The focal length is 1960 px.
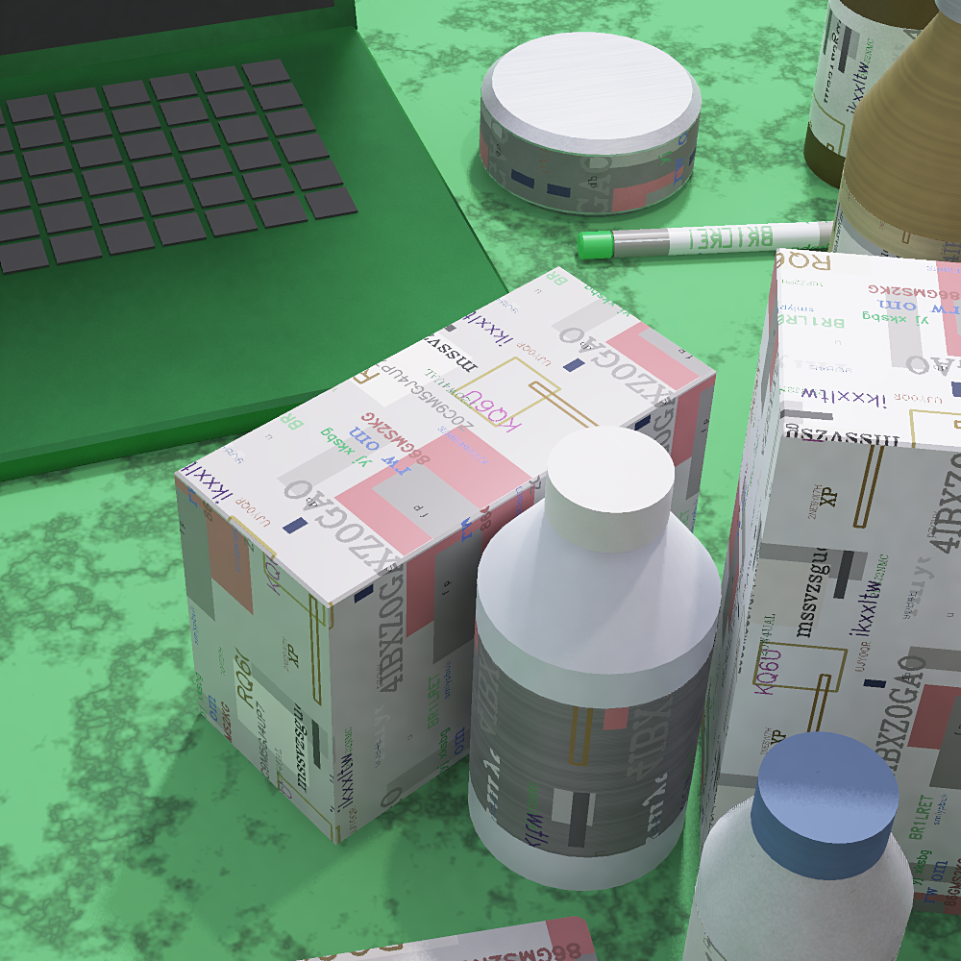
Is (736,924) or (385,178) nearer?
(736,924)

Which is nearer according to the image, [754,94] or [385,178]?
[385,178]

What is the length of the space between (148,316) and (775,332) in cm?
29.4

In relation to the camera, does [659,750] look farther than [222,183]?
No

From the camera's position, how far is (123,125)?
762 mm

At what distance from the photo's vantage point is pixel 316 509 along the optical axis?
1.609 ft

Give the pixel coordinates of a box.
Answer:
(401,533)

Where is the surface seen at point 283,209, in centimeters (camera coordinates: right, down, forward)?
(-7.2, -10.0, 72.4)

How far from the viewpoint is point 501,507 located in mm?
497

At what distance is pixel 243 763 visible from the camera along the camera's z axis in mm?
551

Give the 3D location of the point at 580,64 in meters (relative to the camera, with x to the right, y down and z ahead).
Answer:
(0.039, -0.162, 0.763)

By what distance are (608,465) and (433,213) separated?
287mm

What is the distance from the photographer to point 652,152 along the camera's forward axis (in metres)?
0.731

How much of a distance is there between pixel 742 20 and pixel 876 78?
5.70 inches

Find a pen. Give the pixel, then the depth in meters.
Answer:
(703, 239), 0.727 meters

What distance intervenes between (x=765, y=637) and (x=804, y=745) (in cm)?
3.6

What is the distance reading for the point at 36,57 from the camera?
78.7cm

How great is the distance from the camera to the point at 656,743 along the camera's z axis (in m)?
0.488

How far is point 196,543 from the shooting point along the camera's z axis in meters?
0.509
